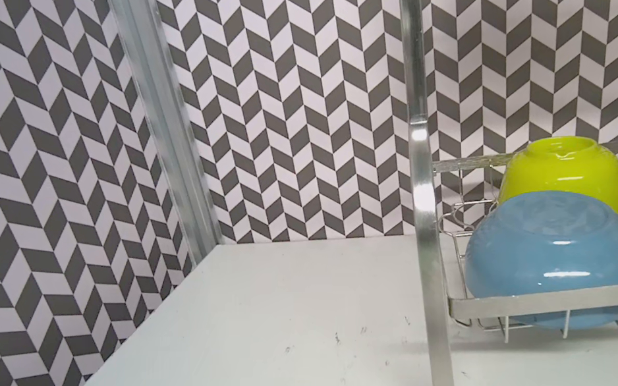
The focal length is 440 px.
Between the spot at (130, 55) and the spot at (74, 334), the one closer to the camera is the spot at (74, 334).
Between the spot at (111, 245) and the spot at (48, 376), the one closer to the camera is the spot at (48, 376).
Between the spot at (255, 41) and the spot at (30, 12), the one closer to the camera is the spot at (30, 12).
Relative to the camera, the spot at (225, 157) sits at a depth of 56 centimeters.
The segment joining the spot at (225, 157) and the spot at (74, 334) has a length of 24 centimeters.
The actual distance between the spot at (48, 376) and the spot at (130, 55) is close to 31 centimeters.
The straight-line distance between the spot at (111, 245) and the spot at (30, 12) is 21 centimeters.
